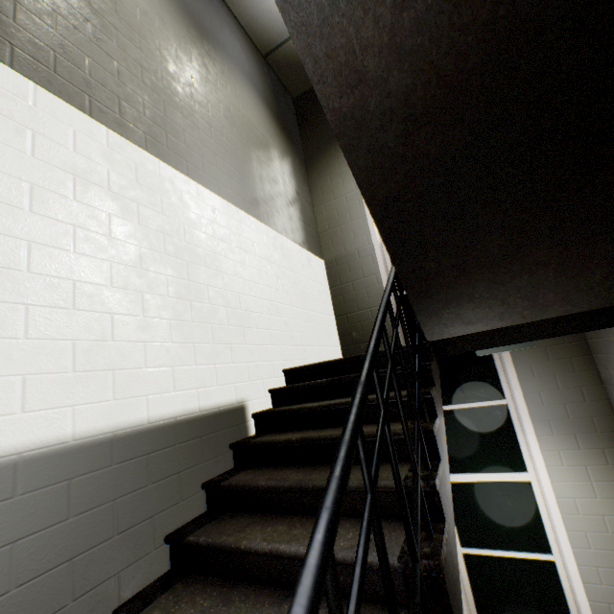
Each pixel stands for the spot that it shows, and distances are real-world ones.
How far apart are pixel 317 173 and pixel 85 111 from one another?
4.07 meters

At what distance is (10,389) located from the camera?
1346 mm

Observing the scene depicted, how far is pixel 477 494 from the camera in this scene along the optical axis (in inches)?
158

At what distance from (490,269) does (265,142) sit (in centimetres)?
368

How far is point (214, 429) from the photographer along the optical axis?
2279mm

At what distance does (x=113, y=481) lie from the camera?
1610 mm

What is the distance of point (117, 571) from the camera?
1.53m

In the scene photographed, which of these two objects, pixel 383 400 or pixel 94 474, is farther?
pixel 94 474

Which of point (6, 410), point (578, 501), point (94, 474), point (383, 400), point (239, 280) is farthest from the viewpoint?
point (578, 501)

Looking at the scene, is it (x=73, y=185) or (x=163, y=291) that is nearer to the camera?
(x=73, y=185)

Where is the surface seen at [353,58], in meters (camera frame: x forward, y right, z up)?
(1.18, 0.18, 0.96)

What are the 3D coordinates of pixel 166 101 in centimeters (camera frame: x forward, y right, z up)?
(273, -125, 183)

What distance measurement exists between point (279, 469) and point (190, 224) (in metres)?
2.05

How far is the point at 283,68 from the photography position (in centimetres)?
538

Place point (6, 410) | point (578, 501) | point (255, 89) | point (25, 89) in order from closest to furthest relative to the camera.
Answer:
point (6, 410) → point (25, 89) → point (578, 501) → point (255, 89)

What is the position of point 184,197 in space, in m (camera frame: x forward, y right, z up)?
(2.63, -1.05, 0.94)

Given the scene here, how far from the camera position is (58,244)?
5.45 feet

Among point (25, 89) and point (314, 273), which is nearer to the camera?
point (25, 89)

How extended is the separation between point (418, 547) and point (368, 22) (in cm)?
188

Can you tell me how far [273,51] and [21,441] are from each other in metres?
6.15

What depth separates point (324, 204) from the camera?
5.40 m

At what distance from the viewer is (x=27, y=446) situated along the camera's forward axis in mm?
1349

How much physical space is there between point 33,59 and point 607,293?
3.81m
